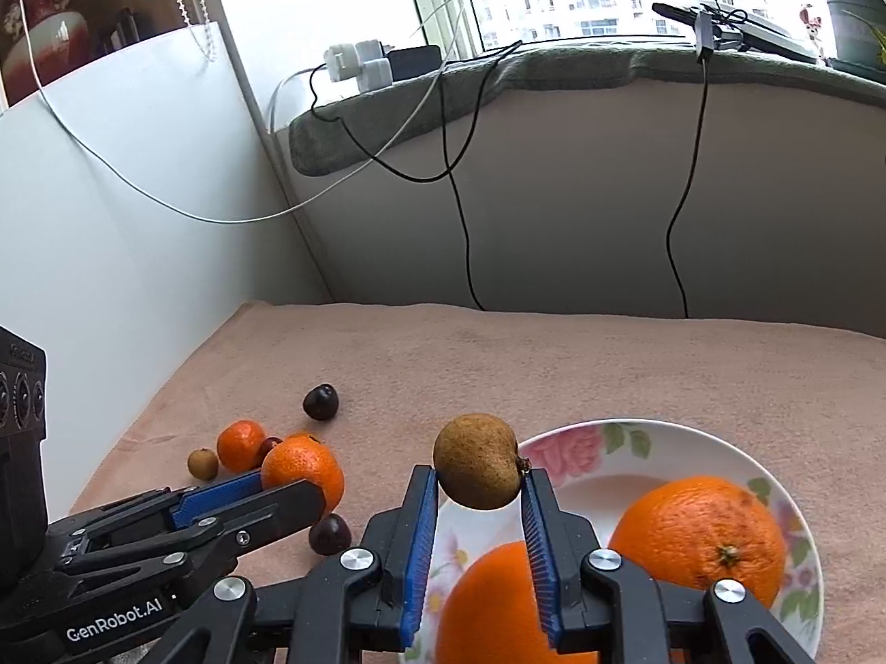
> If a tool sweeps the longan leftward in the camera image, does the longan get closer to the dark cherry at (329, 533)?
Yes.
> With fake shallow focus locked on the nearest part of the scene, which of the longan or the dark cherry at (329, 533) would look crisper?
The longan.
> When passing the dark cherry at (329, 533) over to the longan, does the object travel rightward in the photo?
Yes.
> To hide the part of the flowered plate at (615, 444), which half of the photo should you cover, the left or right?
Right.
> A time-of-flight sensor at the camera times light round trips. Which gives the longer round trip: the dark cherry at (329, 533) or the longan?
The dark cherry.
